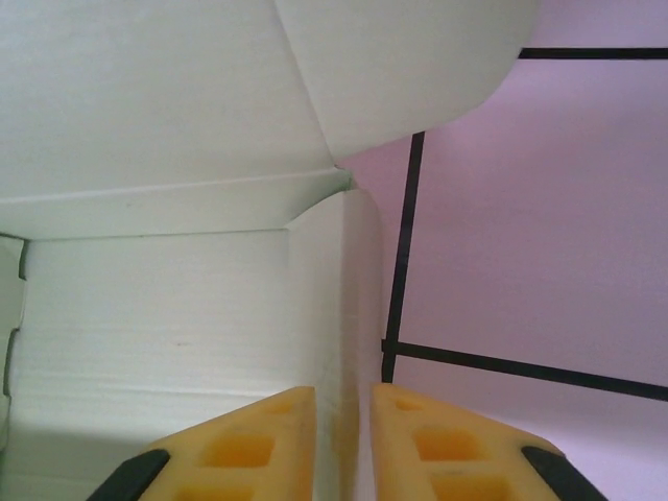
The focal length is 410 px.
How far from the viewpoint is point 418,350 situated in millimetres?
129

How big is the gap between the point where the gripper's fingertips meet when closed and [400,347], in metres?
0.042

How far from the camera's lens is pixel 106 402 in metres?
0.152

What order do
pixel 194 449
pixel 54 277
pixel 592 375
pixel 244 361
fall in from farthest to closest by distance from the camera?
pixel 54 277 → pixel 244 361 → pixel 592 375 → pixel 194 449

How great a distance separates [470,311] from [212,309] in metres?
0.088

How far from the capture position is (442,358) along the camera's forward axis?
0.127 meters

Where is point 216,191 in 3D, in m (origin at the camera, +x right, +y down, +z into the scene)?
(-0.032, -0.017, 0.111)

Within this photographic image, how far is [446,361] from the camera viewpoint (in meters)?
0.127

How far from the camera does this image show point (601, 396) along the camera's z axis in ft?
0.381

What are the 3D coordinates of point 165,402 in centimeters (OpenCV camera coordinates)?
(-6.0, 5.3, 14.6)

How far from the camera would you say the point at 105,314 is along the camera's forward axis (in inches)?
6.17

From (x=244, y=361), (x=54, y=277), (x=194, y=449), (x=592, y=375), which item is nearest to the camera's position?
(x=194, y=449)

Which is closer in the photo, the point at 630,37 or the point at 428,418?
the point at 428,418

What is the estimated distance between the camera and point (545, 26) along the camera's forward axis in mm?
133

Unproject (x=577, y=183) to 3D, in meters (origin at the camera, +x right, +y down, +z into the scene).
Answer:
(0.074, -0.022, 0.125)

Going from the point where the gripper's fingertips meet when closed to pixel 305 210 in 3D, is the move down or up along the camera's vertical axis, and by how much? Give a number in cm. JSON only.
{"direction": "up", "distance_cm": 4.7}

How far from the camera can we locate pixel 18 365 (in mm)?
163

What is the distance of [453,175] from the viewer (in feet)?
0.439

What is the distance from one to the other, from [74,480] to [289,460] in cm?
13.6

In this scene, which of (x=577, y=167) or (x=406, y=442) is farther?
(x=577, y=167)

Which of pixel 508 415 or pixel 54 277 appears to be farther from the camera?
pixel 54 277

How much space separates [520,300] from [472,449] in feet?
0.222

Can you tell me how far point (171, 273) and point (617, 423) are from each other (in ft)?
0.493

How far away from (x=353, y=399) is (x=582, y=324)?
7.5 centimetres

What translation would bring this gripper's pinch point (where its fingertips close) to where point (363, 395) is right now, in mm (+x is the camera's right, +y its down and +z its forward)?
(5, -1, 5)

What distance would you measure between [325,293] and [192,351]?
7.2 cm

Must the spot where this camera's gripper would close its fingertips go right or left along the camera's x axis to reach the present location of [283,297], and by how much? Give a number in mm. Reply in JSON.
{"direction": "left", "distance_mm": 19}
